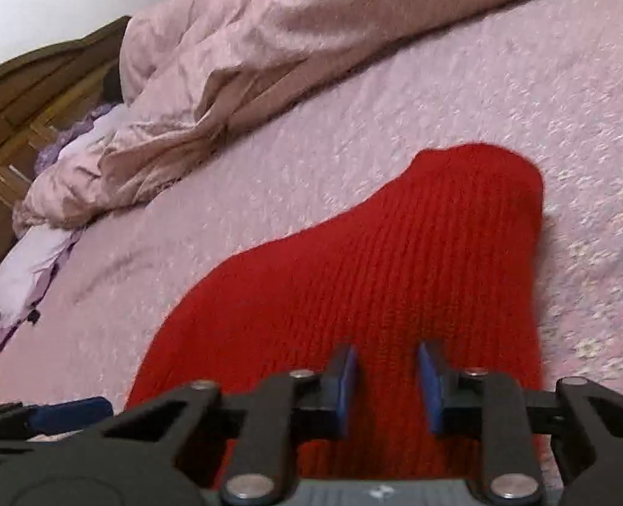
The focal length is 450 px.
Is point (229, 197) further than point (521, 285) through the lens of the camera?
Yes

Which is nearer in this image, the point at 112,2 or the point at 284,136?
the point at 284,136

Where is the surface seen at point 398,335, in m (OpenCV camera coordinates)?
(0.029, 0.028, 0.150)

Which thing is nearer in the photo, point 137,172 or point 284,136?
point 284,136

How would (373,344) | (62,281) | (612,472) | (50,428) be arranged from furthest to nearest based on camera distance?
(62,281)
(50,428)
(373,344)
(612,472)

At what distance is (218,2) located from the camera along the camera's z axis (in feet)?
3.502

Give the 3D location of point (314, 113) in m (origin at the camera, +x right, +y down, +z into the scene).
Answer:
(0.001, -0.202, 0.638)

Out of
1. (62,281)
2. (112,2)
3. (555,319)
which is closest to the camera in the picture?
(555,319)

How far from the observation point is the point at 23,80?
1.463 metres

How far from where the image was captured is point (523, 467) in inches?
2.22

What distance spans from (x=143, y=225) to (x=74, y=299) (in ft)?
0.582

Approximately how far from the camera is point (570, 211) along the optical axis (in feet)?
0.791

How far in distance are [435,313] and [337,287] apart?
0.044 metres

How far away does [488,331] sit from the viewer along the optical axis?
0.477 ft

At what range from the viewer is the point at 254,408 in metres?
0.083

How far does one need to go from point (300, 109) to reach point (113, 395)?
19.65 inches

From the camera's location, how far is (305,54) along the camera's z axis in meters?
0.662

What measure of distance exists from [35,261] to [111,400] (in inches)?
30.54

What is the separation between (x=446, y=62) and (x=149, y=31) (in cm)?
110.3

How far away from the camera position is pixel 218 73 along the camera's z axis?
68.6cm

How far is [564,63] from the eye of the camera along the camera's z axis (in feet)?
1.197

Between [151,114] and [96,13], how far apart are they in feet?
5.356

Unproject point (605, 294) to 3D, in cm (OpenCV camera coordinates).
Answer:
(14.5, 2.2, 19.1)
